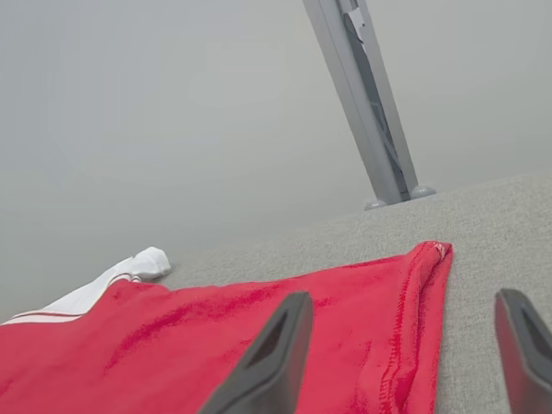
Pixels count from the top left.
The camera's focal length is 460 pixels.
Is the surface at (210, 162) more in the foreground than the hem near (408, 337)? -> no
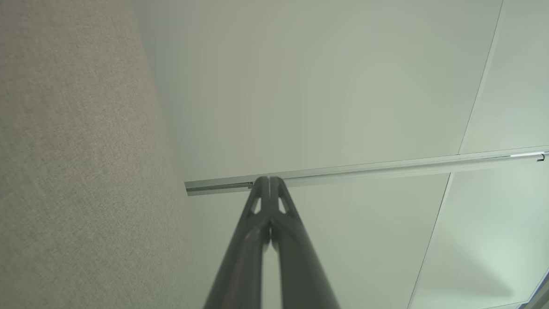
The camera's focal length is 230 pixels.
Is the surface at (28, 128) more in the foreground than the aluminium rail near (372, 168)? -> yes
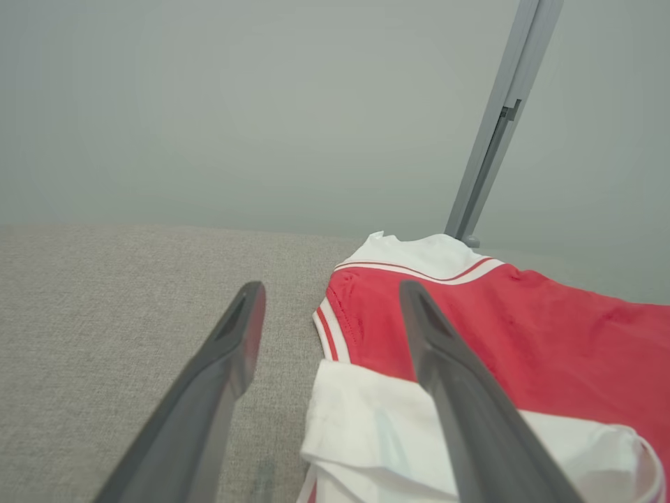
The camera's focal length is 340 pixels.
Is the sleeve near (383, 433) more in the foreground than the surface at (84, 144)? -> yes
